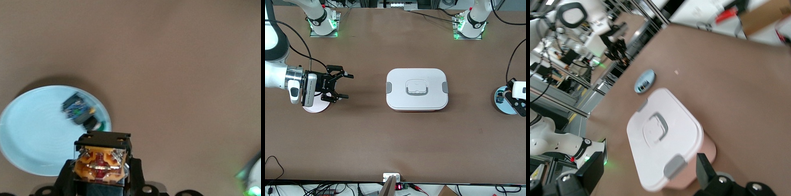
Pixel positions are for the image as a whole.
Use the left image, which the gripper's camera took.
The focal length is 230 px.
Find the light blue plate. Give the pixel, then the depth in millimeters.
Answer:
(33, 131), 389 millimeters

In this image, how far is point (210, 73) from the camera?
43.7 centimetres

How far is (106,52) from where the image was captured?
1.196 ft

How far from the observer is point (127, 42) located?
0.366 m

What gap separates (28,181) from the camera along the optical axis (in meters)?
0.440

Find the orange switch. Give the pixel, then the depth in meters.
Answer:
(101, 161), 0.142 meters

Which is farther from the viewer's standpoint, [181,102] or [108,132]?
[181,102]

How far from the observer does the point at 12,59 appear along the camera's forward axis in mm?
330

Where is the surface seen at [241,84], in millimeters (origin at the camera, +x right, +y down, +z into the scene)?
(224, -27, 471)

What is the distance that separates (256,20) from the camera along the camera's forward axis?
41.1cm

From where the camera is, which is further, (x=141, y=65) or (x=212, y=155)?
(x=212, y=155)

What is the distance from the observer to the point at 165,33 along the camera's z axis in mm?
377

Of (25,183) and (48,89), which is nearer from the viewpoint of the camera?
(48,89)

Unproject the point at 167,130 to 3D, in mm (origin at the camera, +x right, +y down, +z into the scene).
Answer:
(75, 65, 473)

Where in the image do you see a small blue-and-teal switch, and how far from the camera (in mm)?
(81, 109), 364 mm

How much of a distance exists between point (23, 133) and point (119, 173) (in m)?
0.303

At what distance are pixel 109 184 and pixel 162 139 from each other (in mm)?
348

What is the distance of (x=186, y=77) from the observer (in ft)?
1.401

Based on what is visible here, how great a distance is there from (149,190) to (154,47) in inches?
11.70

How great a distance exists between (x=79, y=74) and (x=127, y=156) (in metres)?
0.247
